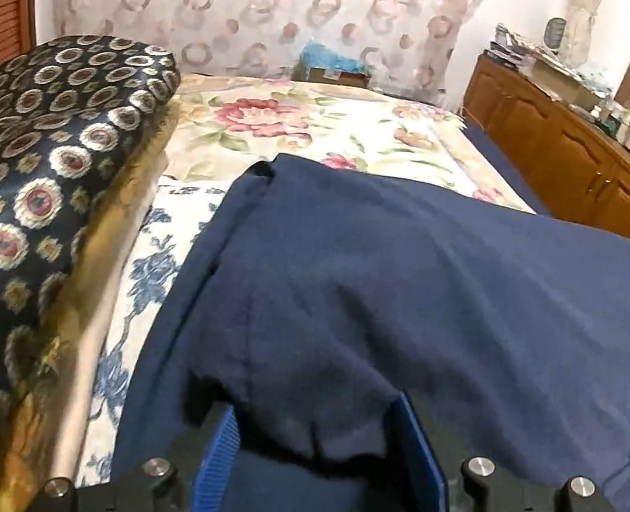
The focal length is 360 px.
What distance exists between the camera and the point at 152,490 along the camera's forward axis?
2.31 inches

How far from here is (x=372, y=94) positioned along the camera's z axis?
4.108 feet

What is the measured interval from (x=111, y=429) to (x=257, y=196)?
0.14m

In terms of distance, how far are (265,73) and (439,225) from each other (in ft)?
6.05

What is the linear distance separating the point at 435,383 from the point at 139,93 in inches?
7.13

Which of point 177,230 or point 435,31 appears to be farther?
point 435,31

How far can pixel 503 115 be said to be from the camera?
1.67 meters

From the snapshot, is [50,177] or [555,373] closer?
[50,177]

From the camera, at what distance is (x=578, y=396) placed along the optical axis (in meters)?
0.13

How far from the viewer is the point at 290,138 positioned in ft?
2.87

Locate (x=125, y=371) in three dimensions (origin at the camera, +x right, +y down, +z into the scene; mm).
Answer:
(-77, 44, 125)

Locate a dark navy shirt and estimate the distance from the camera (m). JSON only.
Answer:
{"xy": [442, 296], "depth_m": 0.147}

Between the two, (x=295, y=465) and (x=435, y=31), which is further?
(x=435, y=31)

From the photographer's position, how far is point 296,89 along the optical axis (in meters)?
1.15

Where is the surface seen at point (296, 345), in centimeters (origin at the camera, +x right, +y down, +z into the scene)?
(-0.6, 3.0, 11.8)

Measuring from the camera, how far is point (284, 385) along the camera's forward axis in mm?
110

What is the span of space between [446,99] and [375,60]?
54.4 centimetres

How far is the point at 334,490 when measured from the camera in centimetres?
9.9
